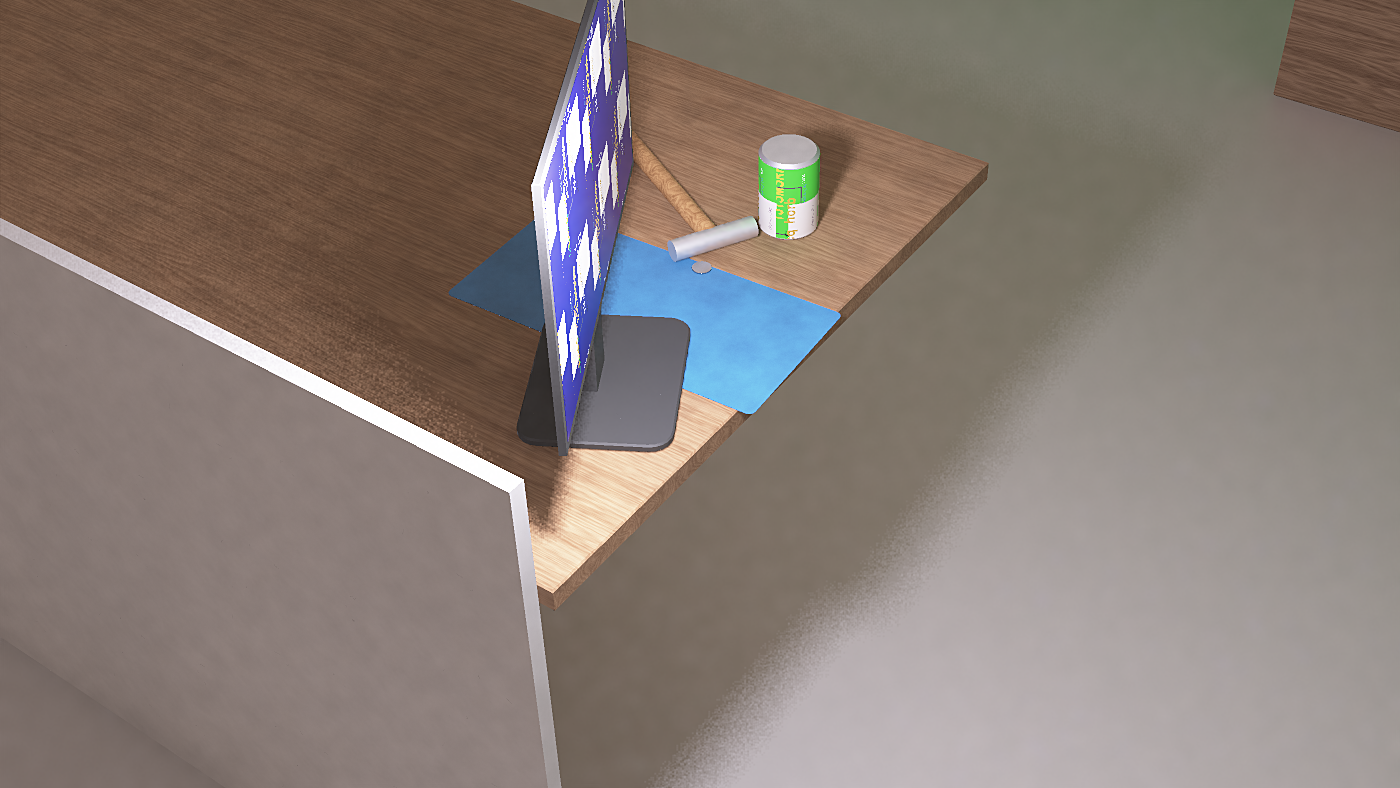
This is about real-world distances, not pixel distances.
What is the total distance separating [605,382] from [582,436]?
0.09m

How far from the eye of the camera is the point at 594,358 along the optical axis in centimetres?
183.5

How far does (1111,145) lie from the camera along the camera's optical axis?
3.56 metres

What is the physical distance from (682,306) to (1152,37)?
7.516 feet

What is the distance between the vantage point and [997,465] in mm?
2844

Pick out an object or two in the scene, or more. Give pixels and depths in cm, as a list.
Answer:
- can [788, 186]: 203.2 cm

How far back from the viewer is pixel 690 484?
2.82 meters

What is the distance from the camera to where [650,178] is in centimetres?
217.2

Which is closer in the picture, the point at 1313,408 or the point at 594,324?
the point at 594,324

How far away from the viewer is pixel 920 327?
10.246 feet

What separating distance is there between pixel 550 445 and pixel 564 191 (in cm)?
36.6

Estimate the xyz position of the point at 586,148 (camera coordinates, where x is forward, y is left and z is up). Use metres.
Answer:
(1.647, 0.109, 0.237)

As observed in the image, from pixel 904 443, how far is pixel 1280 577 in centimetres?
63.7

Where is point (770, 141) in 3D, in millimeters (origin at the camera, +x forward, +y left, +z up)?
(2055, -85, 304)

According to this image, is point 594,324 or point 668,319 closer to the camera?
point 594,324

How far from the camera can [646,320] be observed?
1959 mm

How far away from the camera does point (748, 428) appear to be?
2925 millimetres

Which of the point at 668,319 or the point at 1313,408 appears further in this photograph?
the point at 1313,408
